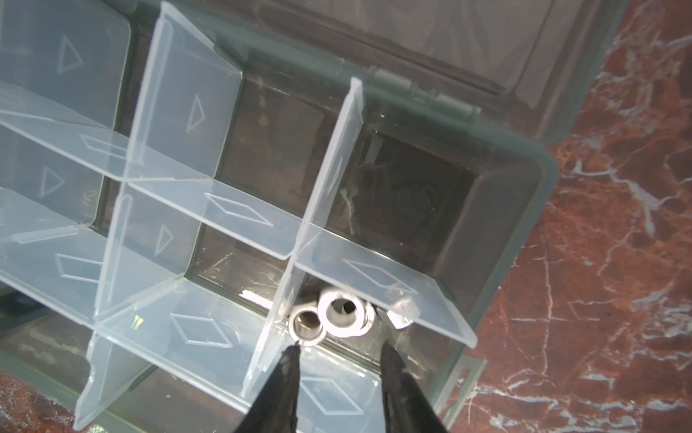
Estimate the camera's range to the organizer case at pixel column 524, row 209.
0.089 meters or so.
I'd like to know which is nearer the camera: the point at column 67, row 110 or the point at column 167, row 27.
The point at column 167, row 27 is in front.
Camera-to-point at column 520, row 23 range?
It's about 0.117 meters away.
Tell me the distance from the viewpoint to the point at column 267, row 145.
About 0.144 meters.
